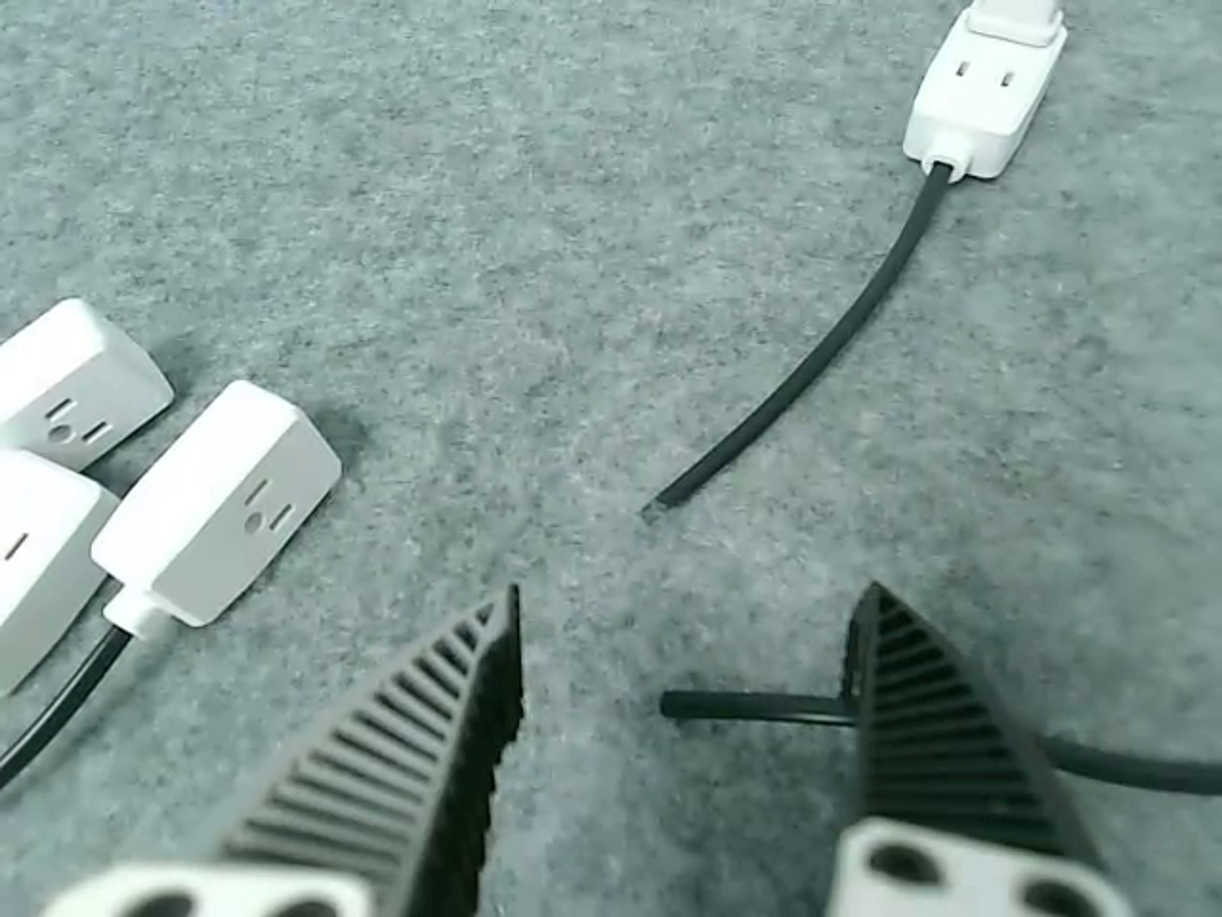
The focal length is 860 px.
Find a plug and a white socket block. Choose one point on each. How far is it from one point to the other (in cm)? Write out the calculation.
Plug: at (222, 501), depth ~ 17.3 cm
White socket block: at (52, 511), depth ~ 18.5 cm
Gap in the image plane ~ 4.1 cm
Depth gap = 18.5 - 17.3 = 1.2 cm
Total distance = sqrt(gap in the image plane**2 + depth gap**2) = sqrt(4.1**2 + 1.2**2) = 4.3 cm
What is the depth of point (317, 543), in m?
0.196
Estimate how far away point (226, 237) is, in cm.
23.1
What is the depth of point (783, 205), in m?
0.222
